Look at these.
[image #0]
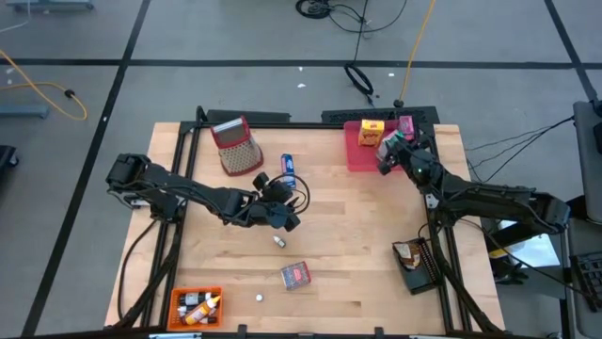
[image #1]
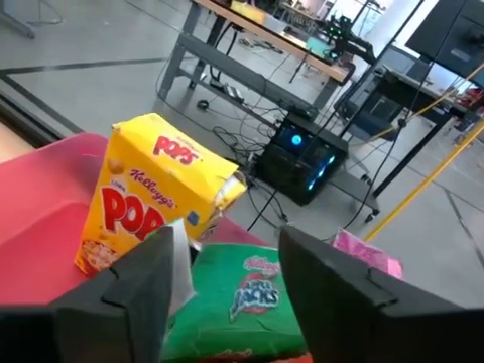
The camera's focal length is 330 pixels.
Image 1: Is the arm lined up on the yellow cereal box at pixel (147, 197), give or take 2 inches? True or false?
true
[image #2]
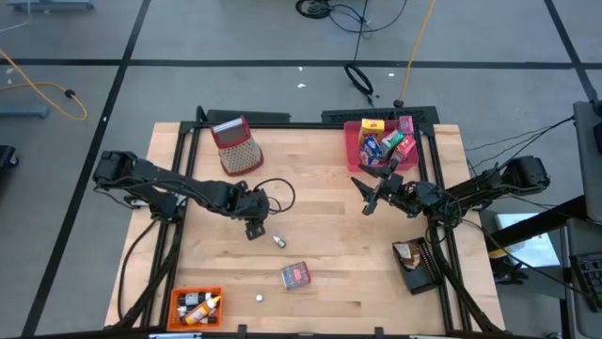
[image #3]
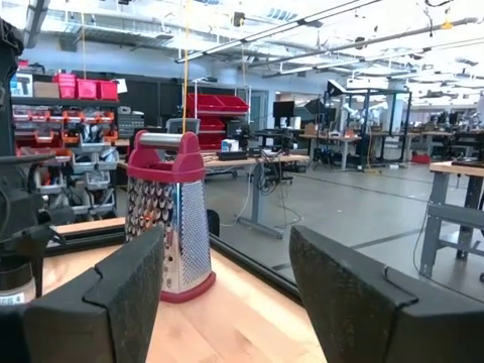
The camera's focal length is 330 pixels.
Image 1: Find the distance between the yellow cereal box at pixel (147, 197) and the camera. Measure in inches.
~7.2 inches
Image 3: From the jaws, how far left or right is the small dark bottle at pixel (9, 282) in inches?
8.2 inches to the left
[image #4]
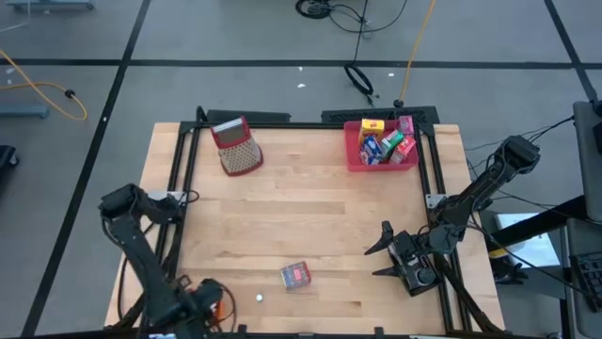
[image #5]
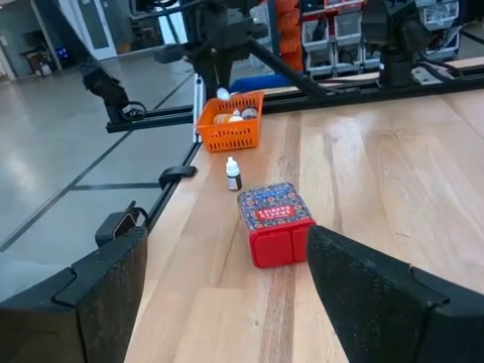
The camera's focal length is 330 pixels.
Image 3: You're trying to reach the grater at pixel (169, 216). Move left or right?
left
